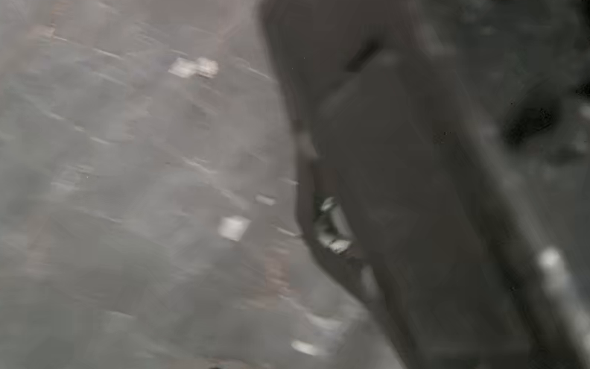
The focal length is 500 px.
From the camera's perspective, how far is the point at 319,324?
150 mm

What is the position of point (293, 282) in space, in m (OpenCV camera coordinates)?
(0.001, 0.026, 0.154)

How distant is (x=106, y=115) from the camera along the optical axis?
0.173m

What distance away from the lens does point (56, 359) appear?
157 millimetres

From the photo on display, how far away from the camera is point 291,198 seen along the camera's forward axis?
0.160 metres

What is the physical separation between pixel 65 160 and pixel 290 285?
8.0 cm

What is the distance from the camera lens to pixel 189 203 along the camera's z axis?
163 mm

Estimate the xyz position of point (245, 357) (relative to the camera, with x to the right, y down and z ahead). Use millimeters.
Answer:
(-12, 44, 151)

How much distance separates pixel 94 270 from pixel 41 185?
0.031 metres

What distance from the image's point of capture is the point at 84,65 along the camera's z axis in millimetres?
178

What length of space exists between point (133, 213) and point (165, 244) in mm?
14

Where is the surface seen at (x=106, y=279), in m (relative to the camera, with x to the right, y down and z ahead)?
(-0.052, 0.024, 0.160)

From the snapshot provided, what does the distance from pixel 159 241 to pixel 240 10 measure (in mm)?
77

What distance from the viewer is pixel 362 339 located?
0.148 m

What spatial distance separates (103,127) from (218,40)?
0.147 ft

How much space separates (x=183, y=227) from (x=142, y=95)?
1.75 inches

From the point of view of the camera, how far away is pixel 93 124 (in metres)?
0.173

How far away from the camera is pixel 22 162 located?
0.172m
